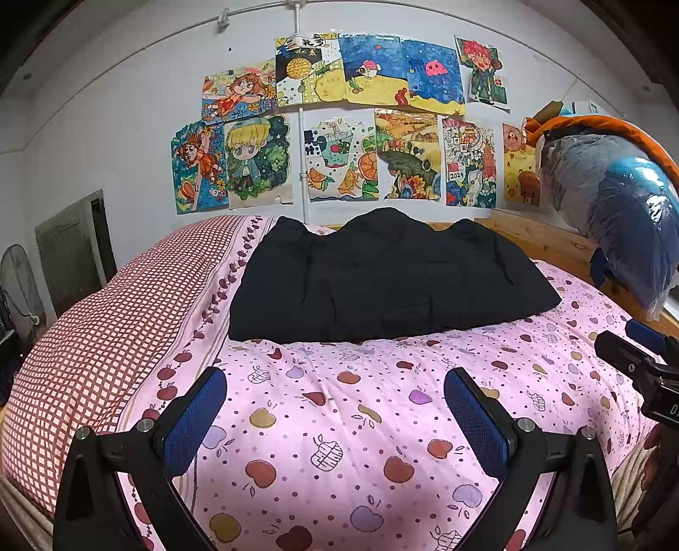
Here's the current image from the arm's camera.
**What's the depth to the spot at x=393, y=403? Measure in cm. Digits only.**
19.3

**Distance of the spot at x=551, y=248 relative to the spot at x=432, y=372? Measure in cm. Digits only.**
68.6

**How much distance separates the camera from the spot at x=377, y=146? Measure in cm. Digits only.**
85.2

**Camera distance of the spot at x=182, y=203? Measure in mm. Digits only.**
911

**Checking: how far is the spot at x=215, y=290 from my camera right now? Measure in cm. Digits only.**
39.7

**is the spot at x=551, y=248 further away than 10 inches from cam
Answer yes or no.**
yes

